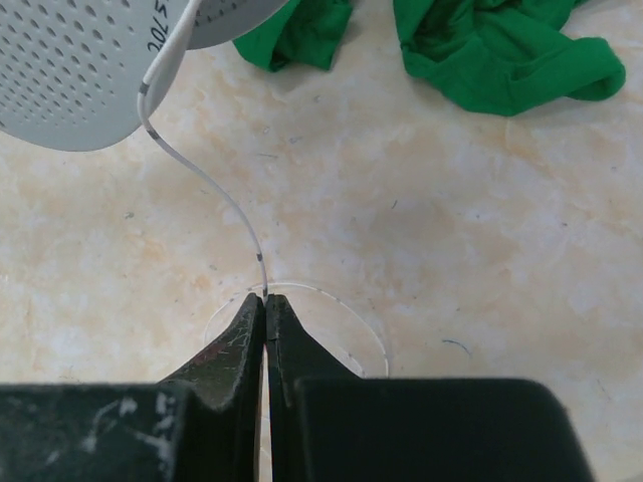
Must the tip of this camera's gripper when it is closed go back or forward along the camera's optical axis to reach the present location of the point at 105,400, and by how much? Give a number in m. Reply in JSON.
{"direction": "back", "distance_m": 0.116}

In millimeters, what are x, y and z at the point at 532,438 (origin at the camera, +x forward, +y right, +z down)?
(33, 15, 14)

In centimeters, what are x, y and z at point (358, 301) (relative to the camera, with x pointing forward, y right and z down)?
(30.2, 2.4, 4.2)

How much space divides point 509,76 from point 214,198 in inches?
8.91

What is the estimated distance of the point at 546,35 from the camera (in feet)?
1.015

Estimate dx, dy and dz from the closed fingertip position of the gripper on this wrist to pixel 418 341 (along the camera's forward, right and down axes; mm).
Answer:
(145, 81, 45)

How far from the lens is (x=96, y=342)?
1.021ft

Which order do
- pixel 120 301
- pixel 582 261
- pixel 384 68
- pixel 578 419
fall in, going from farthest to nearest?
pixel 384 68, pixel 120 301, pixel 582 261, pixel 578 419

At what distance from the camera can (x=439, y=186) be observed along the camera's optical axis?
1.042 ft

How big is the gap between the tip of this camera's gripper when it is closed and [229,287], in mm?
173

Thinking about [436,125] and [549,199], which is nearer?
[549,199]

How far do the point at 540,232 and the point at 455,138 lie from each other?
87mm

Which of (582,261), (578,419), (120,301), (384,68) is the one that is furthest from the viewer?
(384,68)

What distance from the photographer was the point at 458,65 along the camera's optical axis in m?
0.294

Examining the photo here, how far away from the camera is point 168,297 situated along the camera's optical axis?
316mm

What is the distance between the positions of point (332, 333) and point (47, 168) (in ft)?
0.919

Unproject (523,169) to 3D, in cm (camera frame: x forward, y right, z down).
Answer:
(31.5, 13.9, -5.0)

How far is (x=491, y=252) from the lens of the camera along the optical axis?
30.3 cm

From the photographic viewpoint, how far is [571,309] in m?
0.289

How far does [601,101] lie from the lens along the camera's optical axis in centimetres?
32.2

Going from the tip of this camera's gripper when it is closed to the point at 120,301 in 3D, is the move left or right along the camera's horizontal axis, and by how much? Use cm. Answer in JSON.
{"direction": "left", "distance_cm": 13.6}

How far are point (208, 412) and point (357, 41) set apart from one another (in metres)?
0.362

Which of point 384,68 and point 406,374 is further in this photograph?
point 384,68

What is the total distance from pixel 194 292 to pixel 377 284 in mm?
133

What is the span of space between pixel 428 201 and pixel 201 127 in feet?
0.618

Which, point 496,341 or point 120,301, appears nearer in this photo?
point 496,341

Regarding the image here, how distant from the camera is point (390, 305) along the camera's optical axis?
300mm
